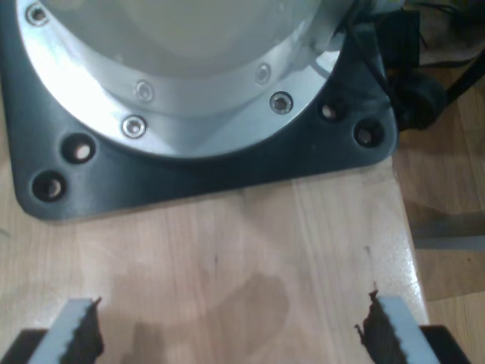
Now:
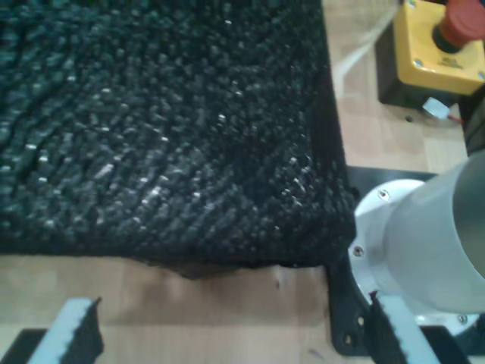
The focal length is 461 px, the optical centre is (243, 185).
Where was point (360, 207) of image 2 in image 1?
out of view
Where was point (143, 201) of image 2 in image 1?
out of view
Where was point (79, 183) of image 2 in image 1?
out of view
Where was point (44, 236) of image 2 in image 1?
out of view
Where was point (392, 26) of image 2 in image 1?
out of view
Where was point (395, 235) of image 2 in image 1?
out of view
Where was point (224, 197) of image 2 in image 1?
out of view
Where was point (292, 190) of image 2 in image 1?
out of view
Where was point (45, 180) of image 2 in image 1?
out of view
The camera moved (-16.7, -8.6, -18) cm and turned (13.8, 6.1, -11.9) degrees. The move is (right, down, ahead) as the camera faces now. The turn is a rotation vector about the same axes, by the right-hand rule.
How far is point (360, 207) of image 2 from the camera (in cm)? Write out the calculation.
In image 1: out of view, so can't triangulate
Depth ≈ 36.3 cm
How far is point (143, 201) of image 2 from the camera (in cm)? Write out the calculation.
In image 1: out of view, so can't triangulate
Depth ≈ 24.1 cm
